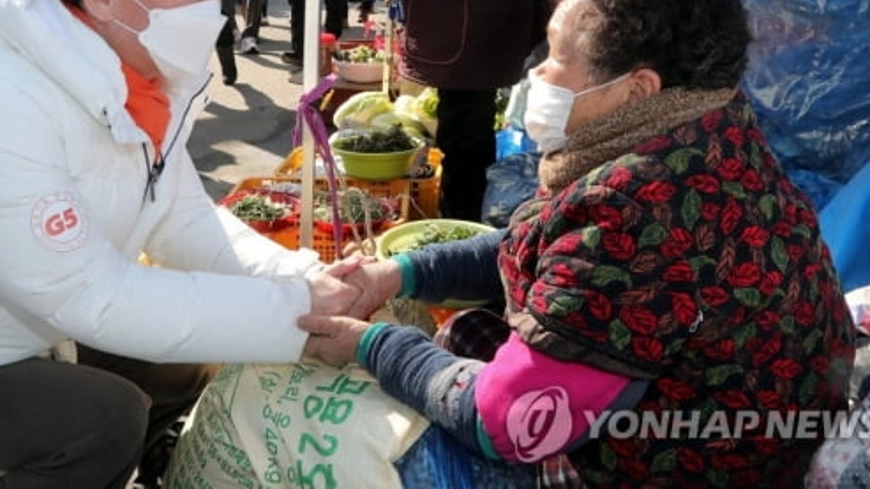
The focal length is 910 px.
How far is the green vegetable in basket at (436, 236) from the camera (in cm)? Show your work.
Endpoints: (382, 254), (479, 230)
Real size ~ 31.1 cm
Apparent size = sqrt((479 - 382)**2 + (254 - 230)**2) = 100 px
Depth = focal length * real size / apparent size = 910 * 31.1 / 100 = 283.0 cm
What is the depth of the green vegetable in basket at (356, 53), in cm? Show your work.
Endpoints: (334, 55), (384, 54)
Real size ~ 32.9 cm
Apparent size = sqrt((384 - 334)**2 + (55 - 54)**2) = 50 px
Depth = focal length * real size / apparent size = 910 * 32.9 / 50 = 598.8 cm
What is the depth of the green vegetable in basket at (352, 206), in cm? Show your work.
Endpoints: (315, 203), (390, 209)
Real size ~ 26.3 cm
Apparent size = sqrt((390 - 315)**2 + (209 - 203)**2) = 75 px
Depth = focal length * real size / apparent size = 910 * 26.3 / 75 = 319.1 cm
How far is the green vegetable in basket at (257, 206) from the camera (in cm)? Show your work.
Endpoints: (229, 207), (290, 208)
Real size ~ 20.7 cm
Apparent size = sqrt((290 - 229)**2 + (208 - 207)**2) = 61 px
Depth = focal length * real size / apparent size = 910 * 20.7 / 61 = 308.8 cm
